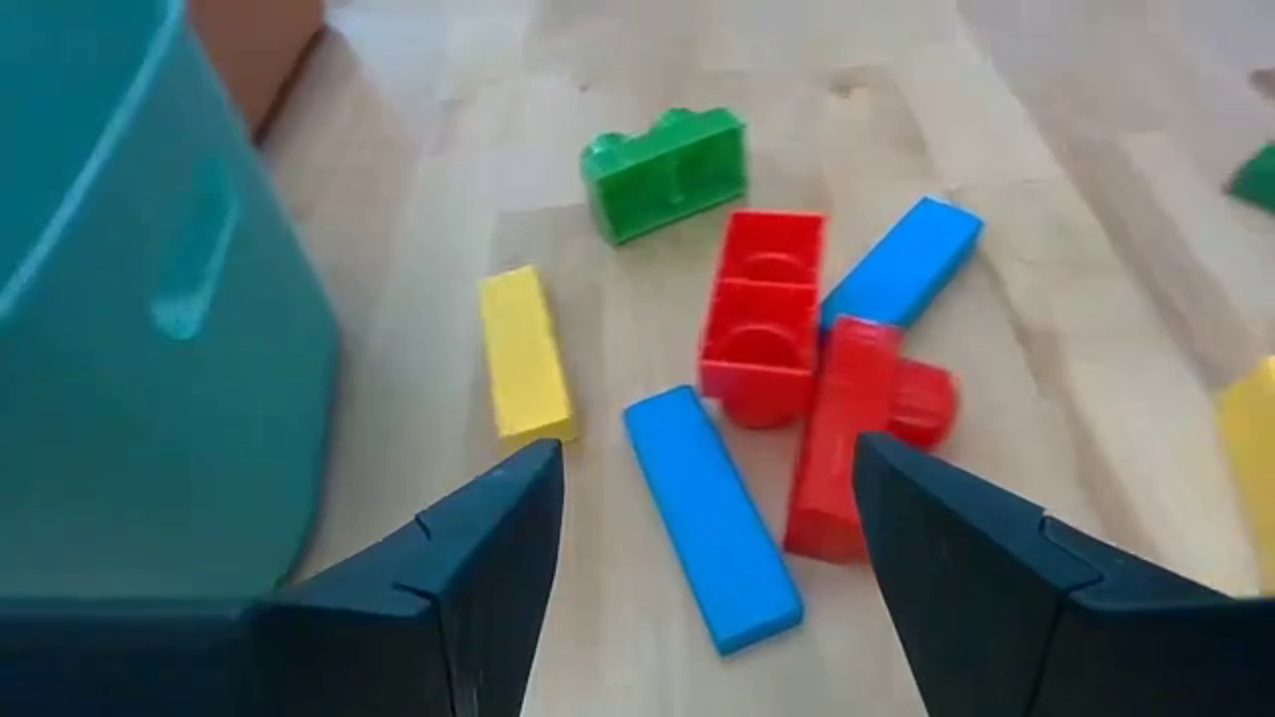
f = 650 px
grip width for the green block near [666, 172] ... 37 millimetres
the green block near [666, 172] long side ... 65 millimetres
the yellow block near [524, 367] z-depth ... 217 millimetres
